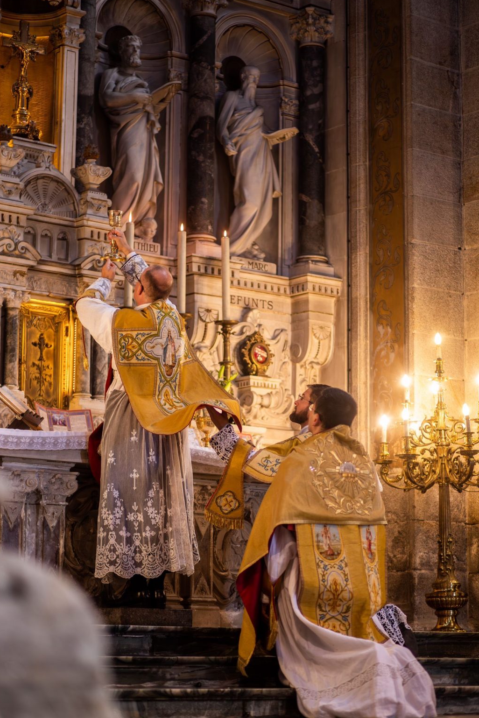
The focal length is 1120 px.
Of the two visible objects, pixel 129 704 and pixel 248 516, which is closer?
pixel 129 704

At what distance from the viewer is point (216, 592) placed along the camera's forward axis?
255 inches

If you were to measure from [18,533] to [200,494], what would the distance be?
3.91ft

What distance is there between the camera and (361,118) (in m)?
10.1

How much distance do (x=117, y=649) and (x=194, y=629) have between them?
1.46 ft

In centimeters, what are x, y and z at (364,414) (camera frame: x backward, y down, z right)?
(-966, 48, 108)

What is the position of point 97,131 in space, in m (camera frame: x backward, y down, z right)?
(-9.32, -1.89, -1.18)

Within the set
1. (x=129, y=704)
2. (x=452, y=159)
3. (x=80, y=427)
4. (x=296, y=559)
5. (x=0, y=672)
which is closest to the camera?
(x=0, y=672)

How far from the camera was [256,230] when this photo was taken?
387 inches

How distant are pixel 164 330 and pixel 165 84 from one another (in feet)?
13.3

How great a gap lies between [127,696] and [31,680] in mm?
3491

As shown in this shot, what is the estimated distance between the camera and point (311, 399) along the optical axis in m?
5.31

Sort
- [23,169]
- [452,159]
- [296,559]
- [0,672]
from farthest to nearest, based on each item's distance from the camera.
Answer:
[452,159], [23,169], [296,559], [0,672]

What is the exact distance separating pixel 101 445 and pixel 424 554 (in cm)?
419

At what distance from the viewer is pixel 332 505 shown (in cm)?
505

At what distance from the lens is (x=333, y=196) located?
402 inches

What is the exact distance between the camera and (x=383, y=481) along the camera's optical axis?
8452 millimetres

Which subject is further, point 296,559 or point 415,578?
point 415,578

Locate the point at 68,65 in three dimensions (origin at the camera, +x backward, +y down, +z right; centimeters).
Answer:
(-872, -228, -133)

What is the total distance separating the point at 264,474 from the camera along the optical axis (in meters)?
5.22

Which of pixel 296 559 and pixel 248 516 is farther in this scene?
pixel 248 516

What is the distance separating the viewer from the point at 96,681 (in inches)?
37.1

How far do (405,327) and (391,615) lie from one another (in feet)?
15.3
